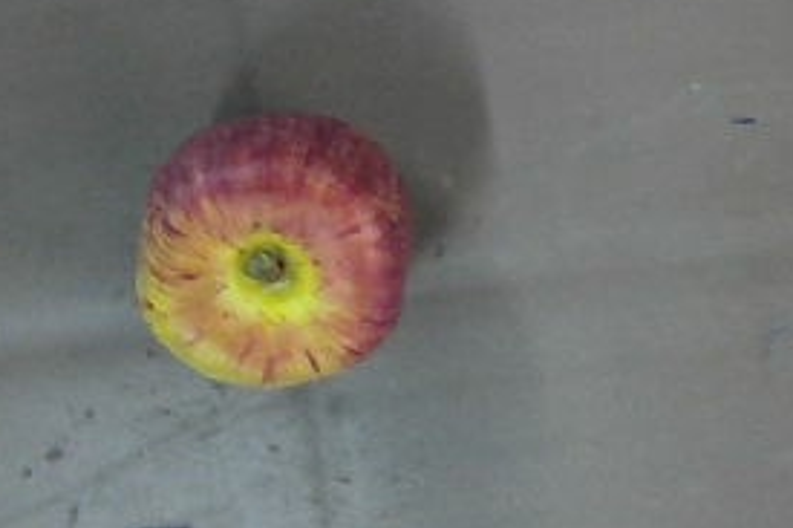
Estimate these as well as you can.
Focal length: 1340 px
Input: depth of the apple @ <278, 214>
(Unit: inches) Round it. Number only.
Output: 12
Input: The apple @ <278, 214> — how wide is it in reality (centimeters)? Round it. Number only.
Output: 6
